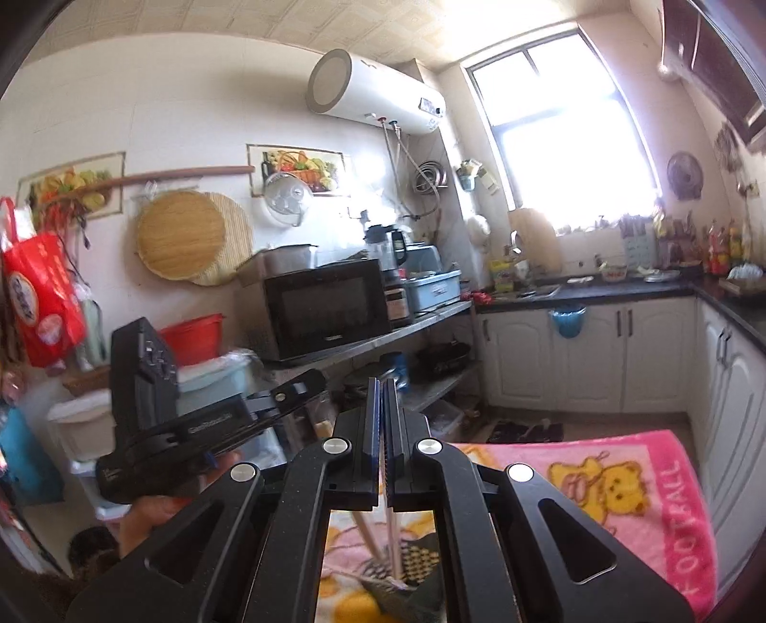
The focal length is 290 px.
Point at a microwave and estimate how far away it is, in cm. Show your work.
Position in the image: (315, 310)
Edge pixels: (303, 270), (322, 350)
Size in the image = √((322 - 303)² + (350 - 270)²) = 82 px
Actual size ≈ 25.2 cm
Distance from the camera = focal length × actual size / size in the image = 290 × 25.2 / 82 = 89.1 cm
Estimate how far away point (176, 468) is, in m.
0.120
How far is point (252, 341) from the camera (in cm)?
98.3
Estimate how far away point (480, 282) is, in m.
1.871
